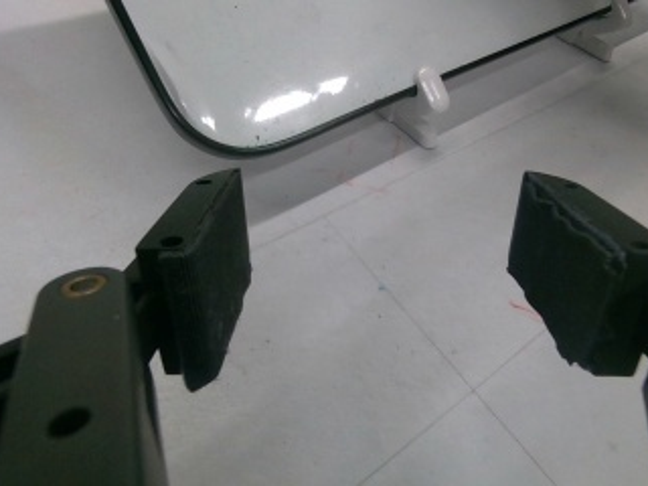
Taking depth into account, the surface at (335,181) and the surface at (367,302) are 0.065 metres apart.
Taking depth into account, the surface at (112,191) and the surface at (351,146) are 0.111 metres apart.
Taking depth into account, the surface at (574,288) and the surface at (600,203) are 0.020 metres apart.
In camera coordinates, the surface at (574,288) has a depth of 0.084 metres.
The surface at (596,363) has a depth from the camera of 0.080 metres.
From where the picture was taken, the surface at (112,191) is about 0.196 metres away.
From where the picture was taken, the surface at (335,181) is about 0.206 metres away.
